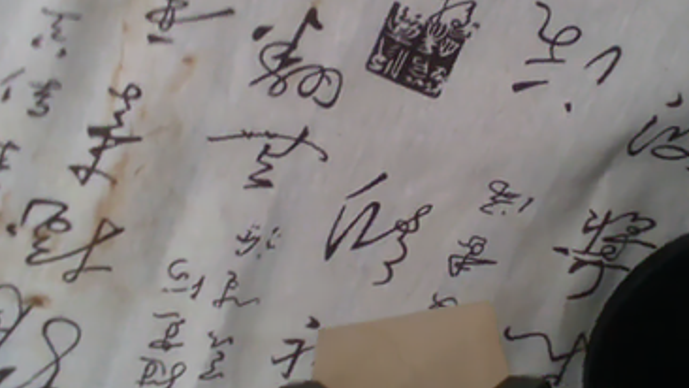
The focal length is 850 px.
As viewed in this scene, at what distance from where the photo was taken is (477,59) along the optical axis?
325mm

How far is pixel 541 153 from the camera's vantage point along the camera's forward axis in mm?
331

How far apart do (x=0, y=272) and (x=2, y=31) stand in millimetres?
94

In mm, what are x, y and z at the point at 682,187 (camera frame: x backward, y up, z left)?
(-341, 3, -140)

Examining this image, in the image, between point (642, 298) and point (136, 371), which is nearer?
point (642, 298)

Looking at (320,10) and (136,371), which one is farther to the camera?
(136,371)

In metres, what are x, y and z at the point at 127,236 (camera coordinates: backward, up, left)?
(-0.346, -0.016, 0.085)

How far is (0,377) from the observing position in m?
0.363

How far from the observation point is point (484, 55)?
1.064 ft

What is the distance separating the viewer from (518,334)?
1.179 ft

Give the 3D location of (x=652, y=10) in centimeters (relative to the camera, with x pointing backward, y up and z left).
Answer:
(-31.4, 7.0, -11.8)

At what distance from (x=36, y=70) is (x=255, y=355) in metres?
0.140

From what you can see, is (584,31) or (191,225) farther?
(191,225)

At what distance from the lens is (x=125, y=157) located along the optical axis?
33.7cm

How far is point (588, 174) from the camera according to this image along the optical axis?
0.335 meters

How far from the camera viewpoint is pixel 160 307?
1.168 feet

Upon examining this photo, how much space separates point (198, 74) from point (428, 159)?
0.308 ft

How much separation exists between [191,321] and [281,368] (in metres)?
0.042

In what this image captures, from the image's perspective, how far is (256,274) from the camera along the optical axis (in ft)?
1.152

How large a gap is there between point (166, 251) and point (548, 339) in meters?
0.162

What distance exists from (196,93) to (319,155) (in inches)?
2.05
